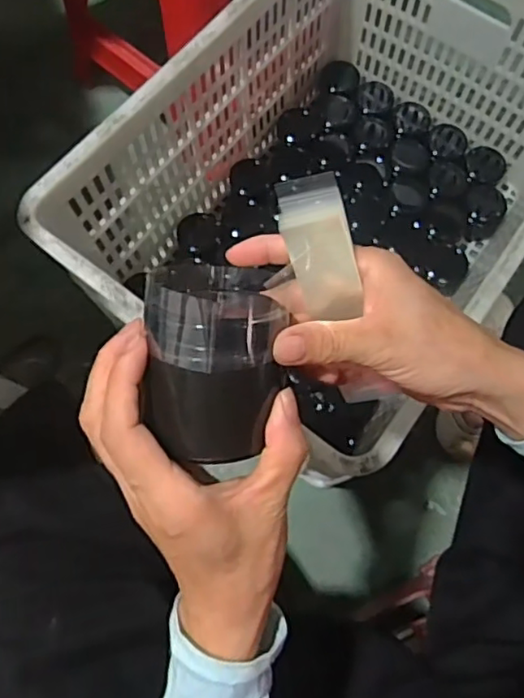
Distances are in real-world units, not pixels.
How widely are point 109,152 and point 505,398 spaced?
0.49 m

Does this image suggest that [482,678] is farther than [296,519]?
No

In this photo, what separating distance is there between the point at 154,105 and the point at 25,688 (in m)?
0.51

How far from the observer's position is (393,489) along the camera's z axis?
83.6cm

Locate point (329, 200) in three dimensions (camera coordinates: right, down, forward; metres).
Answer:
(0.033, -0.073, 0.283)

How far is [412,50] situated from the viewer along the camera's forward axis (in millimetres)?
832

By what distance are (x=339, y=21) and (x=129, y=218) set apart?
17.98 inches

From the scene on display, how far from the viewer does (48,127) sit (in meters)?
0.99

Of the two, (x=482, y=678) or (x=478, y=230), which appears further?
(x=478, y=230)

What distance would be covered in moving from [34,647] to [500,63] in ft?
2.64

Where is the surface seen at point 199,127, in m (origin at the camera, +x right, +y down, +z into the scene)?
(-0.081, -0.290, 0.753)

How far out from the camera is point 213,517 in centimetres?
26.9

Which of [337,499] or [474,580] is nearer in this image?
[474,580]

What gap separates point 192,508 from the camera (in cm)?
26.6

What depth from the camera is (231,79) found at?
73.4cm

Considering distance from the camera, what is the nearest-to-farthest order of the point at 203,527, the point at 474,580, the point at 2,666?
the point at 203,527, the point at 2,666, the point at 474,580

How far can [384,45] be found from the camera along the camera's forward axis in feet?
2.81

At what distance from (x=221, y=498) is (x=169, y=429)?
0.121 ft

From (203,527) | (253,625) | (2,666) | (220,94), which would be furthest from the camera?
(220,94)

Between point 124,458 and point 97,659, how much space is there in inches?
9.37

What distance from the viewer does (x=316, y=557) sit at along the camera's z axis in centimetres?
83.7

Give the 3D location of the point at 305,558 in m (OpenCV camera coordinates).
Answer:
(0.058, 0.261, 0.839)

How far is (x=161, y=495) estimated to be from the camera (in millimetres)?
264
